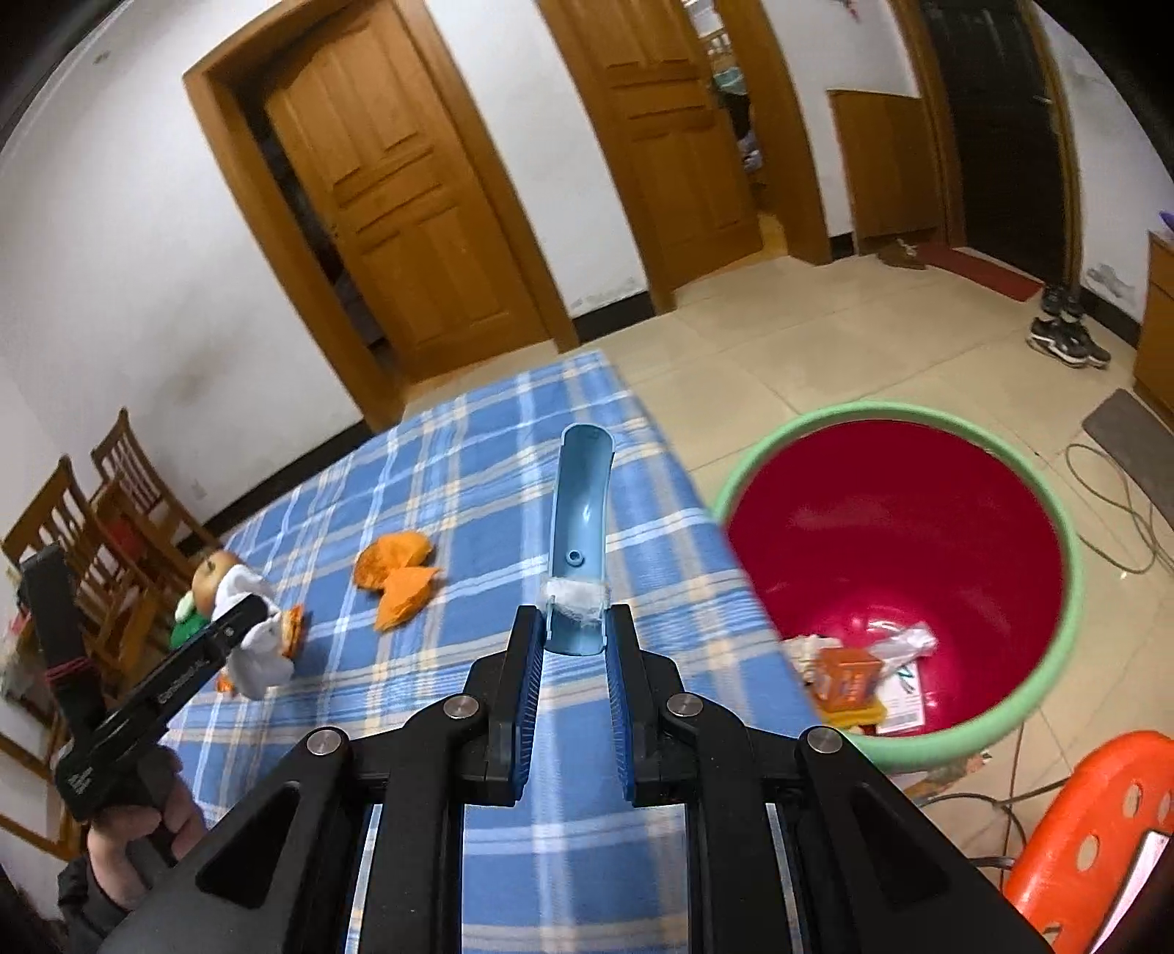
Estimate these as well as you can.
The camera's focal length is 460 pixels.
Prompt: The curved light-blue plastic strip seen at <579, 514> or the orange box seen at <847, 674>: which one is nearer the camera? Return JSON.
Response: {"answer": "curved light-blue plastic strip"}

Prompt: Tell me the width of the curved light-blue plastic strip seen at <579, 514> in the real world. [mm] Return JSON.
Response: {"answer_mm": 17}

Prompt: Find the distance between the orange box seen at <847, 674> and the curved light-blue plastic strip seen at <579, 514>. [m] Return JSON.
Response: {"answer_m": 0.310}

